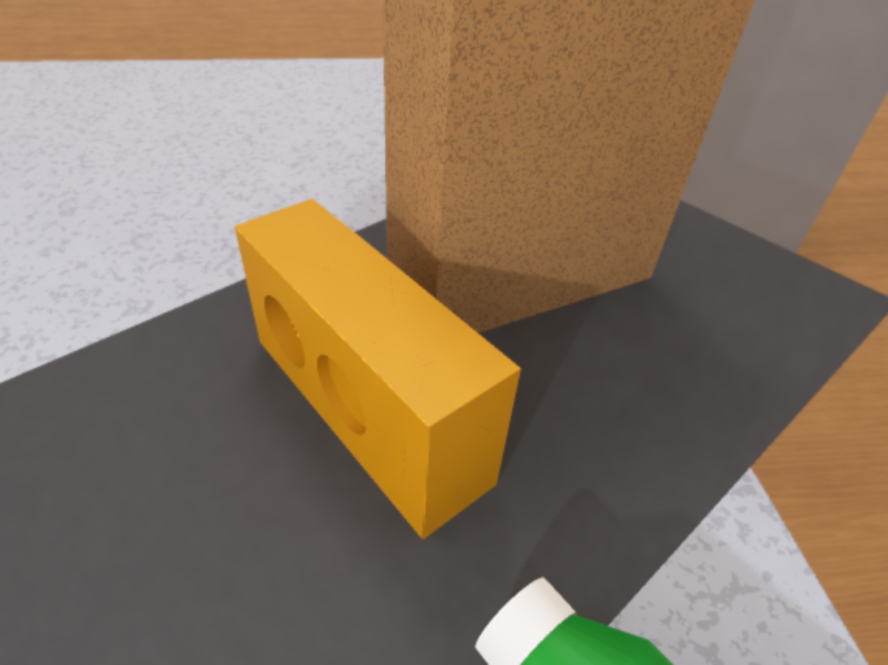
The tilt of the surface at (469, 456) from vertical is 0 deg.
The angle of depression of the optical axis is 44 deg.
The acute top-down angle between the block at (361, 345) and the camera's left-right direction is 50 deg.
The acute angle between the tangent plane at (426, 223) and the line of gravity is 0 deg.
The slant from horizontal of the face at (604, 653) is 33 deg.
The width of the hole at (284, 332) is 3.6cm.
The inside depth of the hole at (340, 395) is 0.5cm.
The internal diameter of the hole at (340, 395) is 3.6cm.
